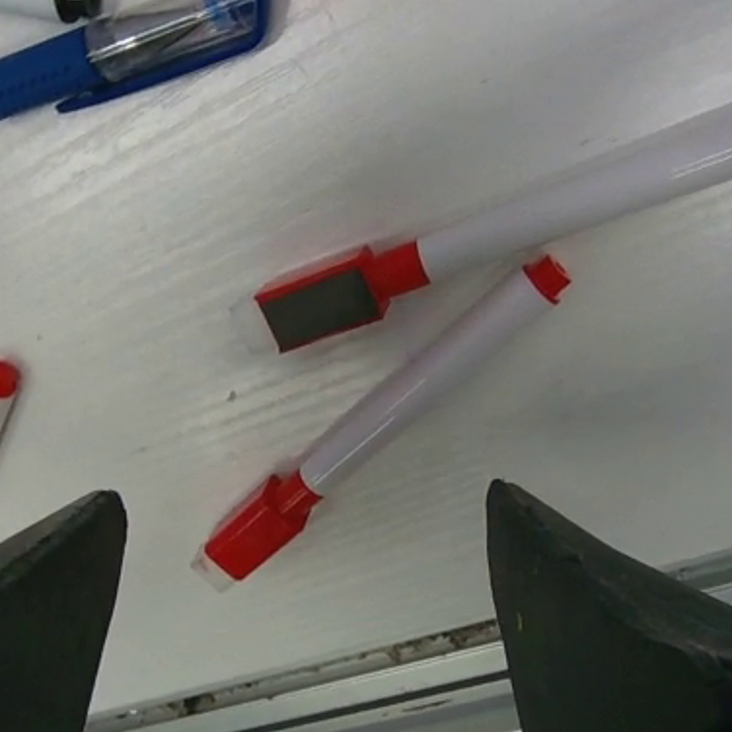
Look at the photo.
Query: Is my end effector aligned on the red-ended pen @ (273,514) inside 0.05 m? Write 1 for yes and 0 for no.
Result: 1
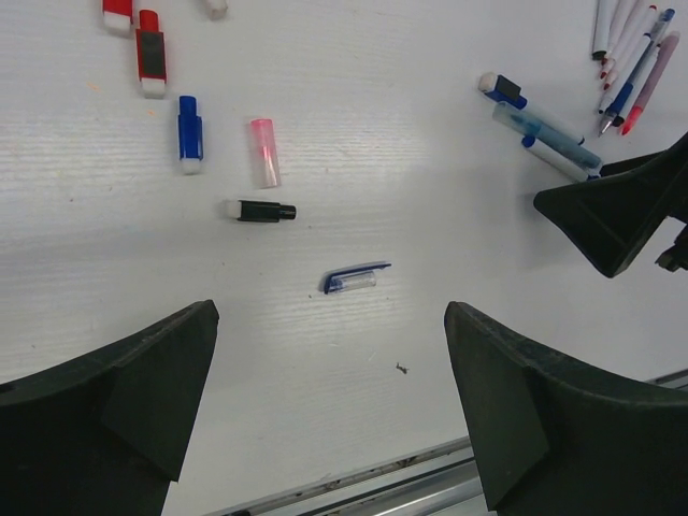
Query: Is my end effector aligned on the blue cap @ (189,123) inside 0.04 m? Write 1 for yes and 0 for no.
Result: 0
